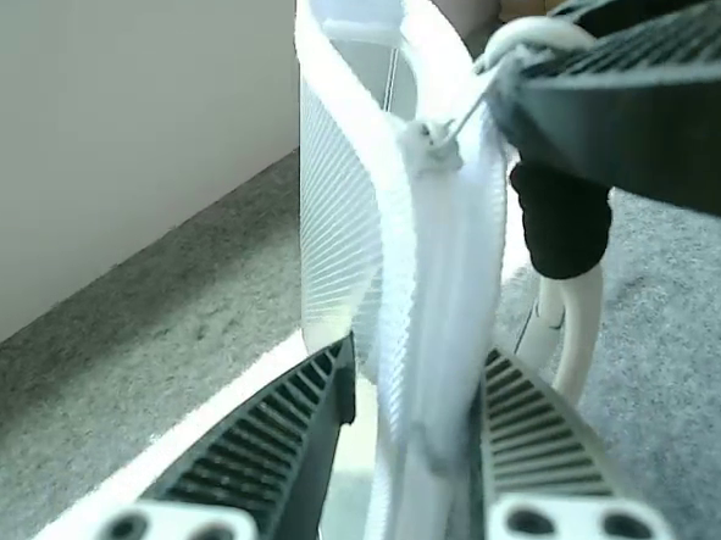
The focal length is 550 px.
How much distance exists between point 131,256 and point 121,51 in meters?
0.160

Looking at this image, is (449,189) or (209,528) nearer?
(209,528)

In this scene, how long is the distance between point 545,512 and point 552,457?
0.015m

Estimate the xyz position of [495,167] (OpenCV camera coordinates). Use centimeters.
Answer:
(2.6, -1.9, 10.4)

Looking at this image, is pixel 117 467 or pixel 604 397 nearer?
pixel 604 397

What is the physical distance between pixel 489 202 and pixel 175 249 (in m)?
0.390

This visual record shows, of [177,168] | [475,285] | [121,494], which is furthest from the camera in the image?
[177,168]

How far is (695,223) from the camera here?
325mm

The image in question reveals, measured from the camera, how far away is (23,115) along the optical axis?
1.237ft

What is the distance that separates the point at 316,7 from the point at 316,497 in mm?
130

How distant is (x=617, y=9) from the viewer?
3.84 inches

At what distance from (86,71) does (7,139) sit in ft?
0.228

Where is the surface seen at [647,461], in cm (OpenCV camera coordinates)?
(12.4, 8.3, 23.6)

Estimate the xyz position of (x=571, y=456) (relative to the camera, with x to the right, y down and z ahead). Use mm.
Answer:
(34, 30, 88)

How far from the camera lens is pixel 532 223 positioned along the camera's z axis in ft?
0.382

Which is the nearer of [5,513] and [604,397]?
[604,397]

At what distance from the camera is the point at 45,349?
0.407m

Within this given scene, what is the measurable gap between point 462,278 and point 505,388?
2.5 cm

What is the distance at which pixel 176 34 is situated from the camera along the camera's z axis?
16.28 inches

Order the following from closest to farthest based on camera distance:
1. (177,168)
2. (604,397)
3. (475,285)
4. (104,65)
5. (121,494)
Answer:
(475,285) < (604,397) < (121,494) < (104,65) < (177,168)

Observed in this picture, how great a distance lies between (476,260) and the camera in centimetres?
9.8

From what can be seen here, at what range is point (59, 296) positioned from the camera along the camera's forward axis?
0.442 metres

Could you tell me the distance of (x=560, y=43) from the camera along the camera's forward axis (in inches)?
3.66
